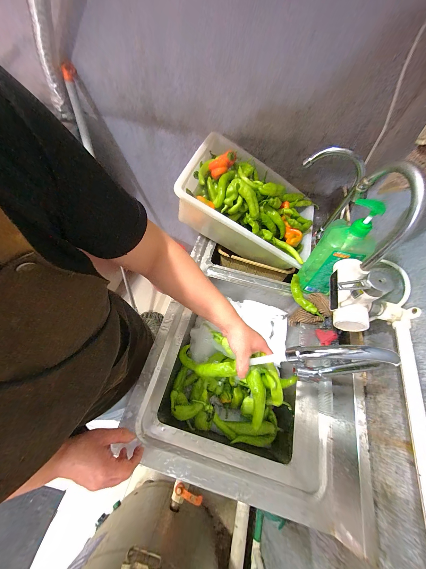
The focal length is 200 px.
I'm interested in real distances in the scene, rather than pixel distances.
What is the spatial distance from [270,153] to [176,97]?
40.8cm

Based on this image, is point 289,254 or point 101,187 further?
point 289,254

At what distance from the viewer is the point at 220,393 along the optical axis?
0.56 m

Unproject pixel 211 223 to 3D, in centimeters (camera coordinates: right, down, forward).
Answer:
(-0.5, -18.5, 59.2)

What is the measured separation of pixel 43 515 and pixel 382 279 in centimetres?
154.2

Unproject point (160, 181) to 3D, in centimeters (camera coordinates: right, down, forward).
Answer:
(-27.4, -54.1, 102.5)

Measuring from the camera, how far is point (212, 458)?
409mm

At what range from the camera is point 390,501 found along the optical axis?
0.33 m

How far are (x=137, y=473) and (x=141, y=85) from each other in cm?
166.8

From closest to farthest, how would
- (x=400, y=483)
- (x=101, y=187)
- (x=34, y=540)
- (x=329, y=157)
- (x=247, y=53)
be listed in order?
(x=101, y=187)
(x=400, y=483)
(x=247, y=53)
(x=329, y=157)
(x=34, y=540)

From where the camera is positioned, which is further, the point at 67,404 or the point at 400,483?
the point at 400,483

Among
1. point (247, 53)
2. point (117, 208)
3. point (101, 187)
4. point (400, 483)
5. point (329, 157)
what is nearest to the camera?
point (101, 187)

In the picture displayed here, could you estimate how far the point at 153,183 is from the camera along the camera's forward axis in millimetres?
1056

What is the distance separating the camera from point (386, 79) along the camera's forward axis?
1.554 feet

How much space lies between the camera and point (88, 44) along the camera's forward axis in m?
0.73

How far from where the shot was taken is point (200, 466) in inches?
15.72

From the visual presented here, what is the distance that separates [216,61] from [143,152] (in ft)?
1.48

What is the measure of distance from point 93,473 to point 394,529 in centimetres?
48.7

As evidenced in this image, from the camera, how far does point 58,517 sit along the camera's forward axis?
95.8 centimetres

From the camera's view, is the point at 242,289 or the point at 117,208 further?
the point at 242,289

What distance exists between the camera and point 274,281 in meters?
0.62

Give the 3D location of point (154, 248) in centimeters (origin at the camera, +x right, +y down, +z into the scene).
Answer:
(-9.9, -6.1, 33.2)

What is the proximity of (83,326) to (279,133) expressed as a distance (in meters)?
0.80
